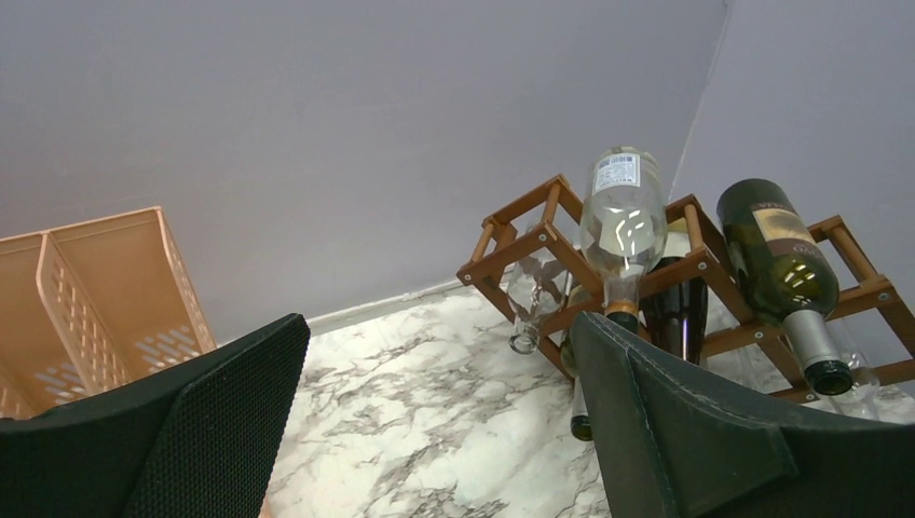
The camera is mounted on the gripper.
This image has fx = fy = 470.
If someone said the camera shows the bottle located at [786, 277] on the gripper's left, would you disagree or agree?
Disagree
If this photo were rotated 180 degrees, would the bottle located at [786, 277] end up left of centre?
Yes
